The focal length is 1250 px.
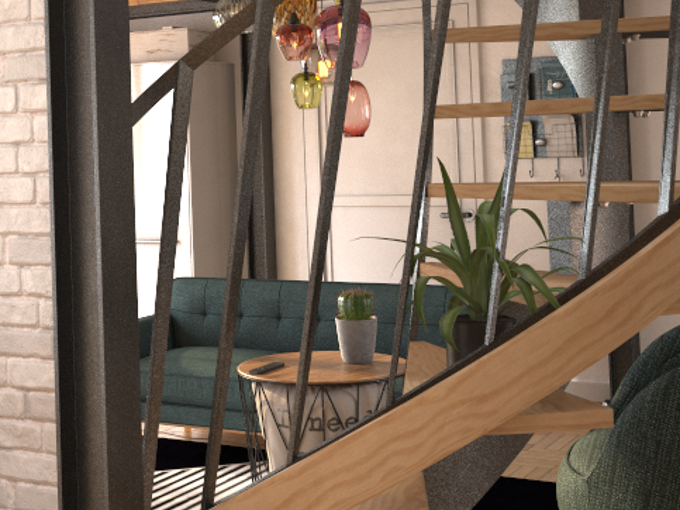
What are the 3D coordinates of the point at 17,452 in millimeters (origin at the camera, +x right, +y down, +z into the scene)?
(-753, 462, 2932)

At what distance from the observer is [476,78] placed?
23.9ft

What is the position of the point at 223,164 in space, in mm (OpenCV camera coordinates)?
(-738, -571, 7890)

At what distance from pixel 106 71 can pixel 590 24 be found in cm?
160

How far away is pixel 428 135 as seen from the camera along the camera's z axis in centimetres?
272

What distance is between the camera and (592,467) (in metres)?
3.85

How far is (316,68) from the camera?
5.11 metres

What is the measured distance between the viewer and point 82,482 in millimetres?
2803

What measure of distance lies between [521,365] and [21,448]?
1.16 meters

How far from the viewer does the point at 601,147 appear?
2.78m

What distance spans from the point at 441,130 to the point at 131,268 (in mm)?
4841

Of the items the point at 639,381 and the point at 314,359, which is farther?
the point at 314,359

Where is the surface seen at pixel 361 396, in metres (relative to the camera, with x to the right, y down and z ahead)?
(0.07, 0.51, 4.66)

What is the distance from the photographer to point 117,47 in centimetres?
269

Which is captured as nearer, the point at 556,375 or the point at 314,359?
the point at 556,375

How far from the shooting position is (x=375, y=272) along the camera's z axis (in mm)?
7700

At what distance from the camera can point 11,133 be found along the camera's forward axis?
2.86 metres

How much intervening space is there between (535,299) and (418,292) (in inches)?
13.9

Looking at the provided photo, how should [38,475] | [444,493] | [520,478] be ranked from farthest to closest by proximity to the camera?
[520,478] > [444,493] > [38,475]

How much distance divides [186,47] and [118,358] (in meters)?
5.10

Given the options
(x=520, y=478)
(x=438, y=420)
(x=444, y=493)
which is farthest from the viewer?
(x=520, y=478)

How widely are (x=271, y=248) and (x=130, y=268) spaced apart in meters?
5.17

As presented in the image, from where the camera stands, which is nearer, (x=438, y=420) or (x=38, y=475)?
(x=438, y=420)
